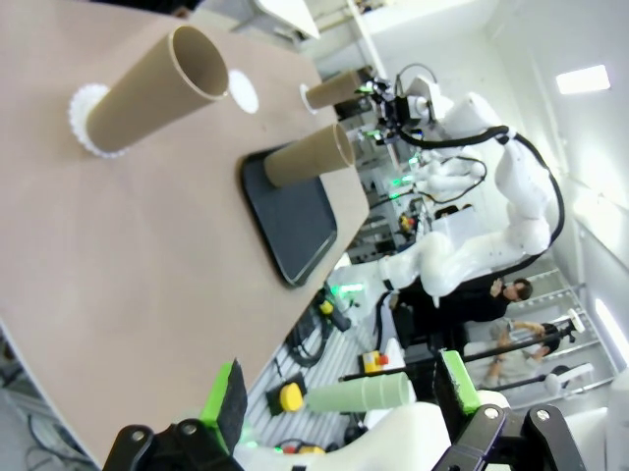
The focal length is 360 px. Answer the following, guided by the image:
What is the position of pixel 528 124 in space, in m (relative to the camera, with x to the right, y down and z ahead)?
(2.830, -1.552, 4.053)

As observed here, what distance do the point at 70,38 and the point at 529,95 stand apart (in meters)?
4.754

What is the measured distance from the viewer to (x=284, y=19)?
1.071 m

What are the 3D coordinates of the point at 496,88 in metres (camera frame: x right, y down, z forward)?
(2.427, -2.042, 4.124)

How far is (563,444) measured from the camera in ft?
0.215

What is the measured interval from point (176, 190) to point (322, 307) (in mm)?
658

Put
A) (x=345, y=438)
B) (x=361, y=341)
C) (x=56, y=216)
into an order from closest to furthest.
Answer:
(x=56, y=216)
(x=345, y=438)
(x=361, y=341)

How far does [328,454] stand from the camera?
466mm

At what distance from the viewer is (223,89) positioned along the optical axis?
32.6 centimetres

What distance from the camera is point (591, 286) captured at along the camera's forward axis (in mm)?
3399

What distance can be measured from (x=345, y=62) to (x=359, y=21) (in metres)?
0.807

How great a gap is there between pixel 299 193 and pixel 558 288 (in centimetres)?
460.5

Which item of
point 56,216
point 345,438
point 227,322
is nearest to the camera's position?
point 56,216

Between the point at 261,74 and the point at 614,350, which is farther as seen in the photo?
the point at 614,350

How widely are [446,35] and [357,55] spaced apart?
4.357 ft

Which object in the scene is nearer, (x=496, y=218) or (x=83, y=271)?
(x=83, y=271)

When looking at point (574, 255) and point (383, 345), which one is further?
point (574, 255)

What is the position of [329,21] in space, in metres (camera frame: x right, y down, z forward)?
(0.144, -2.487, 3.549)

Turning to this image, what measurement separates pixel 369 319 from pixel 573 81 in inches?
119.37

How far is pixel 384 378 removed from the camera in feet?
2.636

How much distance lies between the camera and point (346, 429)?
998 mm

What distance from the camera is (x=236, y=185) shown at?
0.583 metres

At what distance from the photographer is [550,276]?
4239 mm
